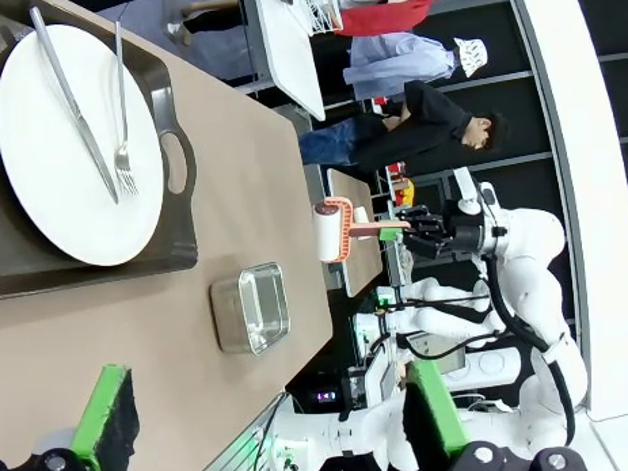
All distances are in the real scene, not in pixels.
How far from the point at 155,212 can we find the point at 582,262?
3.62 m

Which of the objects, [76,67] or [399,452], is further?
[399,452]

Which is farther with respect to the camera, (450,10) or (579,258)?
(450,10)

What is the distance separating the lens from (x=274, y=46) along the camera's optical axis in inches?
51.53

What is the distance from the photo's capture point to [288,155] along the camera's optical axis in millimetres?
1215

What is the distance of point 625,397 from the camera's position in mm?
3262

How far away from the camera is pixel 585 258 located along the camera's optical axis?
3.37 m

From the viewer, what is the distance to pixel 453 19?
3767 millimetres

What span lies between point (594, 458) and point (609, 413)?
101.0 cm

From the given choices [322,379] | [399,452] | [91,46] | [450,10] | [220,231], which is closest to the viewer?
[91,46]

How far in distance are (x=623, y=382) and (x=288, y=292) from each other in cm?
353.1

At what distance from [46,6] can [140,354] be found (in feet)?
1.29

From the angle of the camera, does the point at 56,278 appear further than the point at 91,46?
No

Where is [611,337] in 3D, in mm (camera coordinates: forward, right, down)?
(3310, 2331, 775)

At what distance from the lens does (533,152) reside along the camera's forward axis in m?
3.67

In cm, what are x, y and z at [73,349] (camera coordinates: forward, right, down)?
(41.7, -22.4, 10.8)

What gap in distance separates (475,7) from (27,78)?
4.09 m

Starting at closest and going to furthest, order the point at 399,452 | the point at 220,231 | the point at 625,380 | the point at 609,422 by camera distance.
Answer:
the point at 220,231 < the point at 399,452 < the point at 609,422 < the point at 625,380

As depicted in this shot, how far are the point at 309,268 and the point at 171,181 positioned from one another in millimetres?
616

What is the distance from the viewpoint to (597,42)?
10.689 feet

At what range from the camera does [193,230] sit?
63.8 centimetres

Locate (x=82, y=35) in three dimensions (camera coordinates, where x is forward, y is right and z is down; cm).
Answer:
(46.1, -24.6, -21.8)

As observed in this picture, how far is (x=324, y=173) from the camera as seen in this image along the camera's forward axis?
2.22 meters
